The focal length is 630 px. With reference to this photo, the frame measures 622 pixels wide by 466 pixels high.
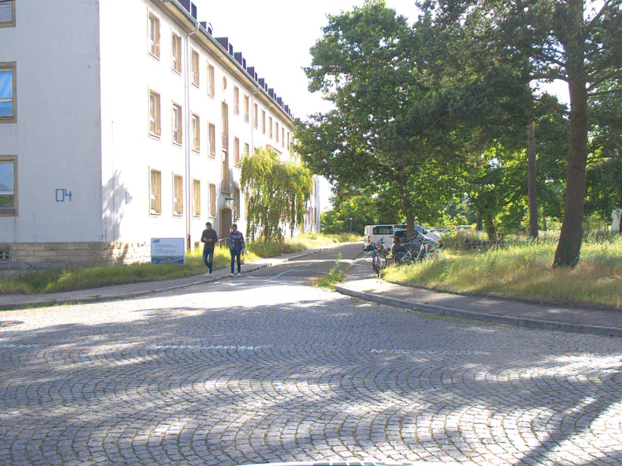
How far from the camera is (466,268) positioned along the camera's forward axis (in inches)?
716

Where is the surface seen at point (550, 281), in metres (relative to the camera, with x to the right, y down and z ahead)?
(5.43, 1.05, 14.10)

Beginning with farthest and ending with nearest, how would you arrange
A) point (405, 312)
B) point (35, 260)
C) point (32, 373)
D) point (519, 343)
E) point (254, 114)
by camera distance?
1. point (254, 114)
2. point (35, 260)
3. point (405, 312)
4. point (519, 343)
5. point (32, 373)

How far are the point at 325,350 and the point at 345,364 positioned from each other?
0.98 metres

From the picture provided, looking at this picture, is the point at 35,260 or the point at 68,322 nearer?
the point at 68,322

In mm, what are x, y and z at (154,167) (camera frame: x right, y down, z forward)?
(-7212, -2863, 29153)

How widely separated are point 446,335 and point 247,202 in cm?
3921

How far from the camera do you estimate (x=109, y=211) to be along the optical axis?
2467 cm

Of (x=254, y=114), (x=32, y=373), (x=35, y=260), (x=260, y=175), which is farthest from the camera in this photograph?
(x=254, y=114)

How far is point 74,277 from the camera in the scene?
2173cm

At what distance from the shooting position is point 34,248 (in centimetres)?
2454

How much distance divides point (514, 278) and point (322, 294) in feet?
16.0

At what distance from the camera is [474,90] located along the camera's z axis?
53.8 feet

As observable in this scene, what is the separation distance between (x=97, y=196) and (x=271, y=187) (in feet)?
63.4

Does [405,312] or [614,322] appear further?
[405,312]

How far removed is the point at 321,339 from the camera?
29.3 feet

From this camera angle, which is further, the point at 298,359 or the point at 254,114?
the point at 254,114

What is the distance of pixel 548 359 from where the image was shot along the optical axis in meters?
7.16

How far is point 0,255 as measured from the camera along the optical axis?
83.0ft

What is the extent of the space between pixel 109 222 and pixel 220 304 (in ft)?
42.5

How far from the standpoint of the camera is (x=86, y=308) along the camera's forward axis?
13618 millimetres

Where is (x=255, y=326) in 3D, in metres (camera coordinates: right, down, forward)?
(-0.91, 1.45, 10.32)

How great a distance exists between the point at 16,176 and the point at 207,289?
11.8 m
